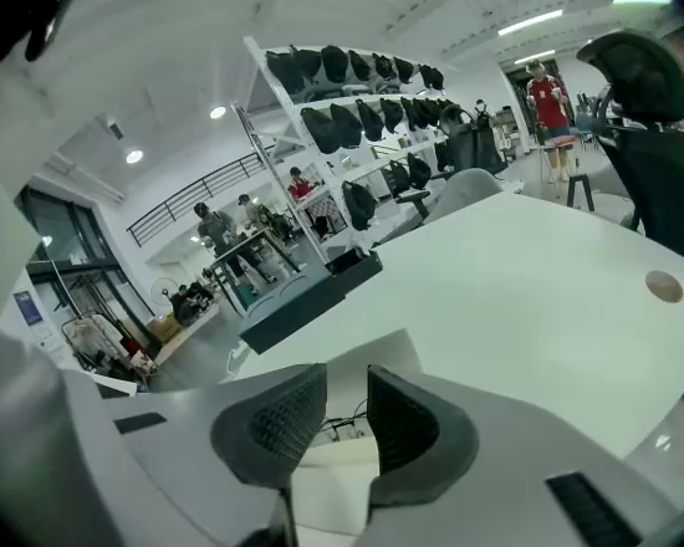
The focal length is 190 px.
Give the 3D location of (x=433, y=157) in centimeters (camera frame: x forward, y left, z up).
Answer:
(147.8, -84.1, 108.0)

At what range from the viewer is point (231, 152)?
15.721ft

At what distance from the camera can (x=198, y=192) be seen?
4.523 m

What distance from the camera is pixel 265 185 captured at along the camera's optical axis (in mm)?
5683

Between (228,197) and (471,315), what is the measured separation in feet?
21.480

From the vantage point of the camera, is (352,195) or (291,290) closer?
(291,290)

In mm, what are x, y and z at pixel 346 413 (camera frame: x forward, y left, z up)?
(185, -4, -158)

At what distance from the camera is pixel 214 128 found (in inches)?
165.46

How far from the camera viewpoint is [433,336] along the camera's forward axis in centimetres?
22.2

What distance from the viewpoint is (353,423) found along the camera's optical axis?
16.9 cm

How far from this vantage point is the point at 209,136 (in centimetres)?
419.5

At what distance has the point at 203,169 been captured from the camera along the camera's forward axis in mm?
4420

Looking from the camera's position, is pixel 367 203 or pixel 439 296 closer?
pixel 439 296

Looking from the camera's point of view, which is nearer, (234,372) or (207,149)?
(234,372)

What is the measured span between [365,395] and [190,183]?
6.590 metres

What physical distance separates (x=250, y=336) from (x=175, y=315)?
16.760ft

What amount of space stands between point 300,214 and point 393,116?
3.067 ft
